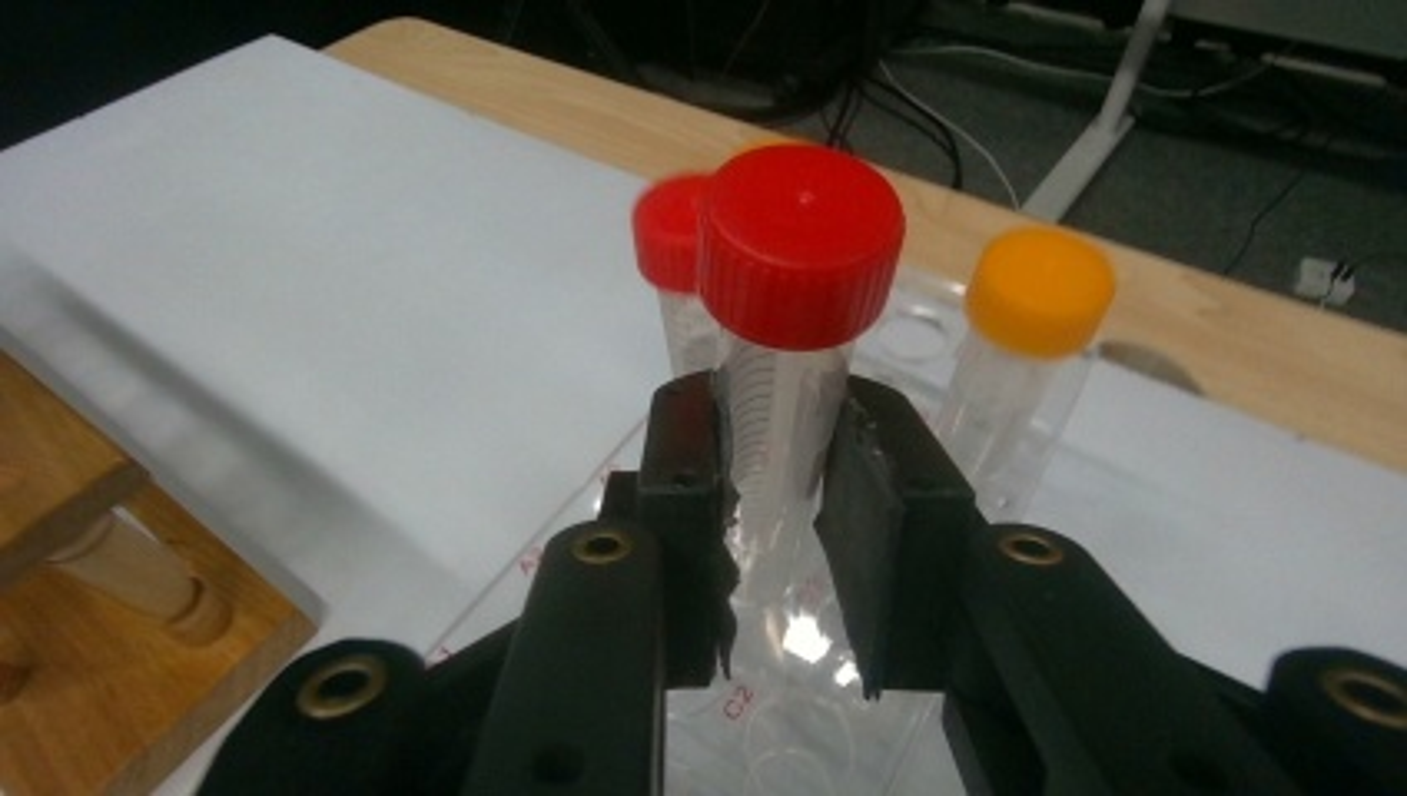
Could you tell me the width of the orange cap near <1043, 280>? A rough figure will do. 0.02 metres
